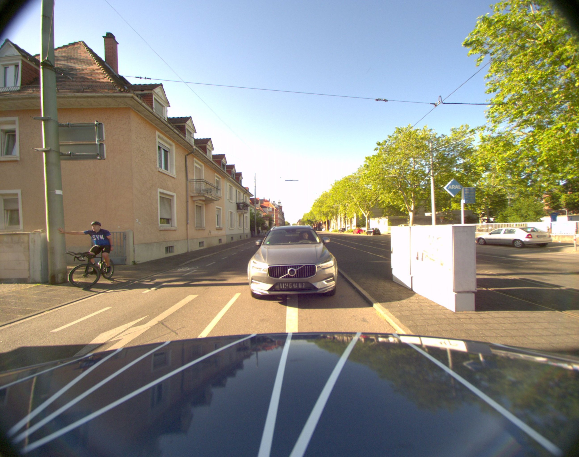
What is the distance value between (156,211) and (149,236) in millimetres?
1429

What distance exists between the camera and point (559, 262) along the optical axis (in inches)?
309

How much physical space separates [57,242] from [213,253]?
8583 mm

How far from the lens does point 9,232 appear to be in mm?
9399

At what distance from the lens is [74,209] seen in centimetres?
914

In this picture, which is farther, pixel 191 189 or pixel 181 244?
pixel 191 189

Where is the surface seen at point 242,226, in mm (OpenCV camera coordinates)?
(-6929, -612, 29587)

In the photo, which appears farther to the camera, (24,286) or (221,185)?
(221,185)

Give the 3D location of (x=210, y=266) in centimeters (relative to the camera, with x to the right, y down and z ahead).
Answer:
(-383, 172, 975)

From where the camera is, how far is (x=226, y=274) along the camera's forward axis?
7.83 meters

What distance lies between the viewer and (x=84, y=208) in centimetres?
922

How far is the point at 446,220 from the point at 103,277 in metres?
54.0

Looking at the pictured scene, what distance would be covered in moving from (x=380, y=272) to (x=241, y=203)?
22568mm

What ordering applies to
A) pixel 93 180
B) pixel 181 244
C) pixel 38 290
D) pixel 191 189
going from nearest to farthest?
pixel 38 290 < pixel 93 180 < pixel 181 244 < pixel 191 189

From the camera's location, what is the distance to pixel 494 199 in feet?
144

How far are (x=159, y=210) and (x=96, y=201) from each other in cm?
264

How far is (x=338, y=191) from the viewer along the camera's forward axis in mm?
48812

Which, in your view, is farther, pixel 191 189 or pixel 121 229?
pixel 191 189

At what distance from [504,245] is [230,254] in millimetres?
21027

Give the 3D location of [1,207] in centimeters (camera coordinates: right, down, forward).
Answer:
(-1340, -108, 942)

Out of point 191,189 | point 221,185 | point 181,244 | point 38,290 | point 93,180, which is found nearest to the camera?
point 38,290

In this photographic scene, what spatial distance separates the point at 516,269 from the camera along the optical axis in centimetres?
669

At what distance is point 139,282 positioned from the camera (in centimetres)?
703
